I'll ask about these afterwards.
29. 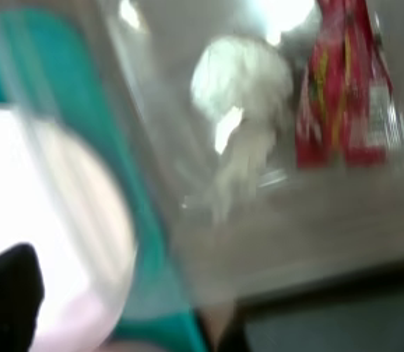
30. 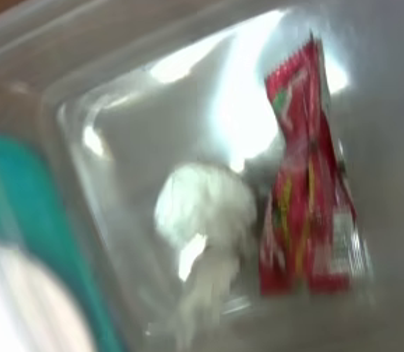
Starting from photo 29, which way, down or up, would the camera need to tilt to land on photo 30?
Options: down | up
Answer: up
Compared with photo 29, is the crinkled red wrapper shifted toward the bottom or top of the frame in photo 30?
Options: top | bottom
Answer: bottom
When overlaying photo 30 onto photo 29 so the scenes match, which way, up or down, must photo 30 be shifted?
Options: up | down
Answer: up
